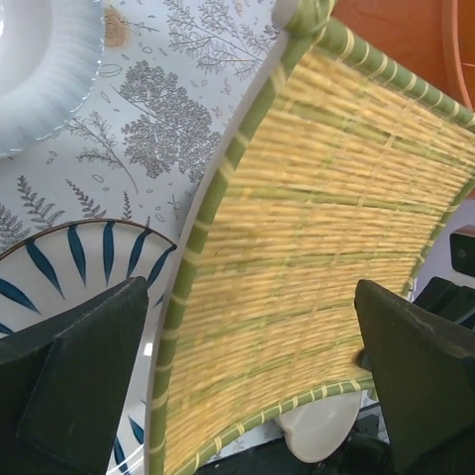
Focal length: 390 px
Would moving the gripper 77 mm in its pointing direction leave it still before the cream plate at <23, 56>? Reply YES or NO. YES.
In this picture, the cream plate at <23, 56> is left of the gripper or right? Hmm, left.
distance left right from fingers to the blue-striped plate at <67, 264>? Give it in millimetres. It comes to 123 mm left.
